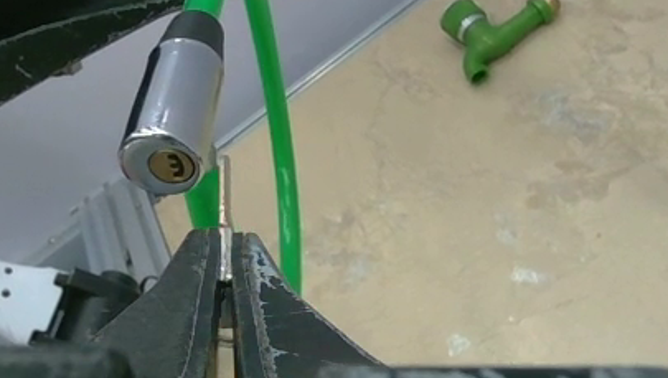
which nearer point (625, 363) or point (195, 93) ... point (195, 93)
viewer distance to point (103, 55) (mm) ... 728
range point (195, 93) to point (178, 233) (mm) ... 570
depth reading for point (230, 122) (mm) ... 828
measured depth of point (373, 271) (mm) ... 599
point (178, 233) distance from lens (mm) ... 729
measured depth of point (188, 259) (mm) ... 119
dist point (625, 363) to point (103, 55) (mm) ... 550
